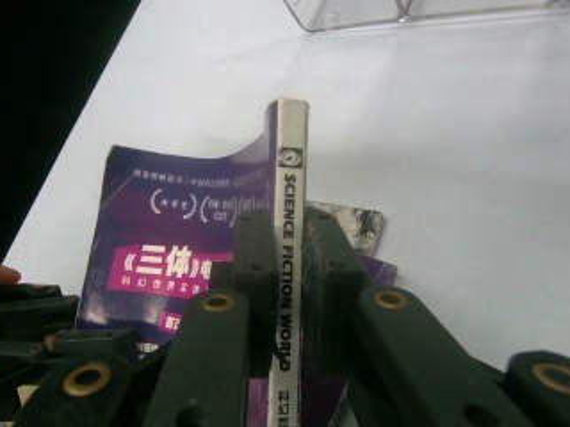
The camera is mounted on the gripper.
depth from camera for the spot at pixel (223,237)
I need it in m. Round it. Close to 0.19 metres.
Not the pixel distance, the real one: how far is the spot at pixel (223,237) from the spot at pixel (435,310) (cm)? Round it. approx 10 centimetres
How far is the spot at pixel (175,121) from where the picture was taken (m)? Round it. Estimated at 0.35 metres.
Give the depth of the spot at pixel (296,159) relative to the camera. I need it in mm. Estimated at 95 millimetres.
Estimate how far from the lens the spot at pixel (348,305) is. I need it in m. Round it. Roughly 0.08 metres from the viewpoint.
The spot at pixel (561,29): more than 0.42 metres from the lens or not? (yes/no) No
